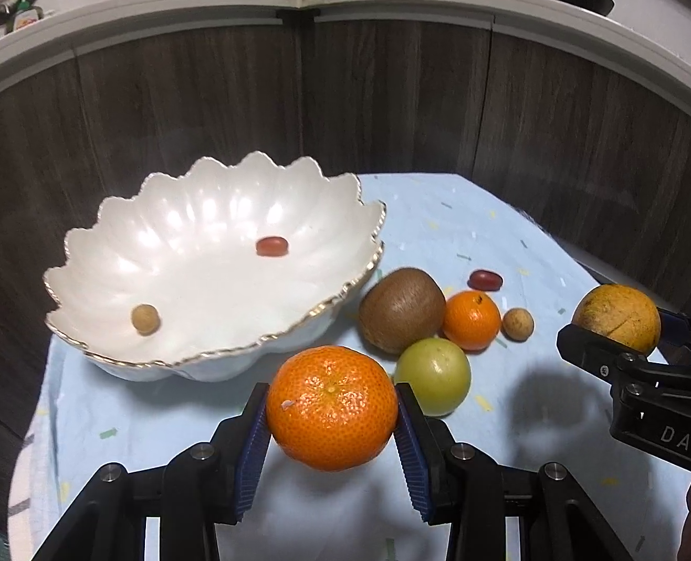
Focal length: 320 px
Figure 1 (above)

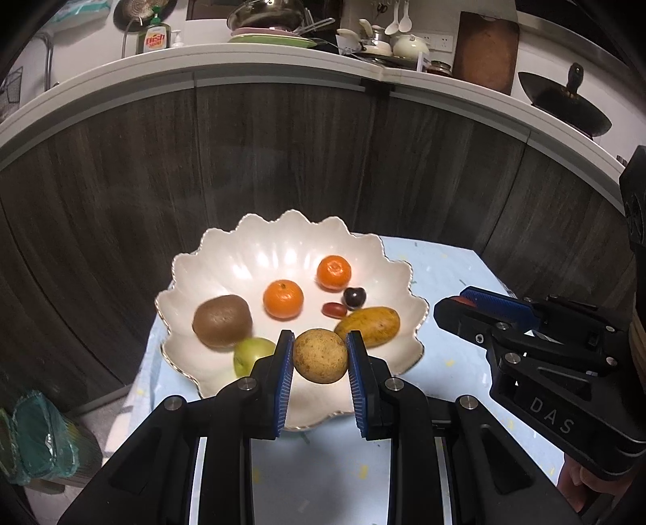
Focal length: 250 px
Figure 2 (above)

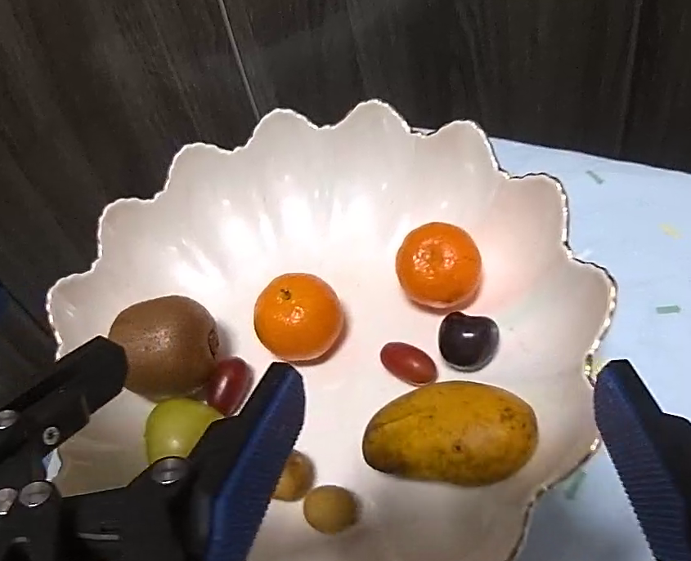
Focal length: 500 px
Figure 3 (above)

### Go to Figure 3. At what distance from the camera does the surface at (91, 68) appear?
39.3 centimetres

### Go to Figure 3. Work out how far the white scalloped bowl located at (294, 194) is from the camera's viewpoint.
31.8 centimetres

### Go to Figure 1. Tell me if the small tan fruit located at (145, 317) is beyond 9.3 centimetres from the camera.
yes

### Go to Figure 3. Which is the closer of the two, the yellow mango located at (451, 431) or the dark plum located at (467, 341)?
the yellow mango

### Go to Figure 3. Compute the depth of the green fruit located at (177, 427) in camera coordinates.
21.2 centimetres

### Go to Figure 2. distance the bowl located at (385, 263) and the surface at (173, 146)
38.4 centimetres

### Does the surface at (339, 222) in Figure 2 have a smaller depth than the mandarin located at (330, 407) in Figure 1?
no

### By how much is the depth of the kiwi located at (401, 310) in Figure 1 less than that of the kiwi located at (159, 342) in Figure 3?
3.8 centimetres

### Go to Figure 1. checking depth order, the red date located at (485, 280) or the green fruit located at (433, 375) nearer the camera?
the green fruit

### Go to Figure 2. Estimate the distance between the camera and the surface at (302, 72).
36.7 centimetres

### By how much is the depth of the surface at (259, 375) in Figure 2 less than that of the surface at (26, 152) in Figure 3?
34.6 centimetres

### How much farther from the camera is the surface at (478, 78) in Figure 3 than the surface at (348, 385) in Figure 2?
25.9 centimetres

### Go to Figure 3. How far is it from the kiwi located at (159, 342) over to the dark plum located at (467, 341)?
15.2 centimetres

